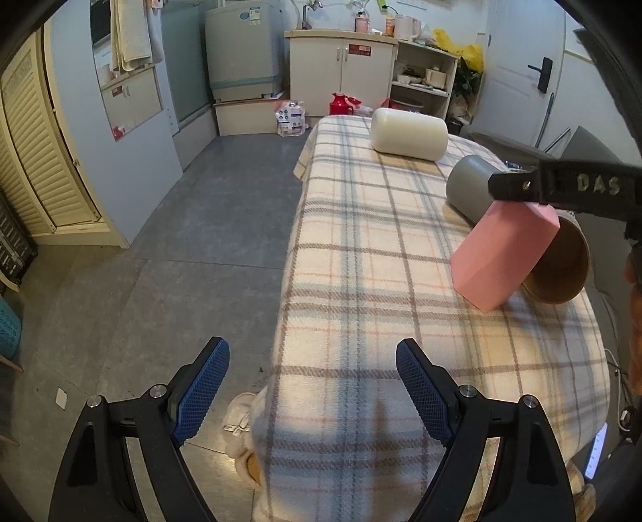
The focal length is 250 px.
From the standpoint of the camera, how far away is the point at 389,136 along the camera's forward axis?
28.4 cm

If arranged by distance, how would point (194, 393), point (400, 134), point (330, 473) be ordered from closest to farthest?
point (194, 393)
point (330, 473)
point (400, 134)

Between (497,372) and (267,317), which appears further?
(267,317)

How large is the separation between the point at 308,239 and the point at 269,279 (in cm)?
63.4

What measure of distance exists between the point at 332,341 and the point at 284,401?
0.161ft

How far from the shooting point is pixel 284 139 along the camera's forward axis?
4.987ft

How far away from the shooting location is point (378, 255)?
0.657 feet

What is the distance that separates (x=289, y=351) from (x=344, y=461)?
0.08m

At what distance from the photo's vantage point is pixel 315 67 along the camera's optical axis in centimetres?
124.8

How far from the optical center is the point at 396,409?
5.04 inches

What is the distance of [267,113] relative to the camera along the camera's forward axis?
1470mm

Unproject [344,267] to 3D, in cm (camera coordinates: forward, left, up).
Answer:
(19.1, -2.6, 0.6)

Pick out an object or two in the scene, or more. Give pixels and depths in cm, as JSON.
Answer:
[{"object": "table", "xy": [361, 249], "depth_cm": 20.3}]

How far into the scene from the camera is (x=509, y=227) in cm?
12.2

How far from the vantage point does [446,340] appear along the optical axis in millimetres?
155

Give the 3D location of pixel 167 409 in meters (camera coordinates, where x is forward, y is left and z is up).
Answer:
(0.062, 0.047, -0.044)

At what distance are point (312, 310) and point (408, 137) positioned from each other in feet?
0.89

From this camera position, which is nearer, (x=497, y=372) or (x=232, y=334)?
(x=497, y=372)
